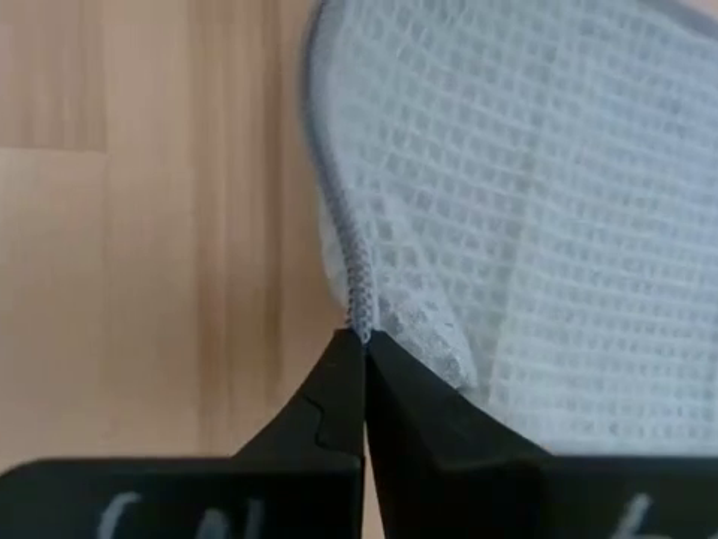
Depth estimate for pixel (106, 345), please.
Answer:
Approximately 0.121 m
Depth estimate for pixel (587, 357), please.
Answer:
Approximately 0.178 m
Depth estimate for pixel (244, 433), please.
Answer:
Approximately 0.136 m
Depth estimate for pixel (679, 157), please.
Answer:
Approximately 0.192 m
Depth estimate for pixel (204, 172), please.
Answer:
Approximately 0.128 m
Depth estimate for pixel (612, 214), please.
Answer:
Approximately 0.181 m
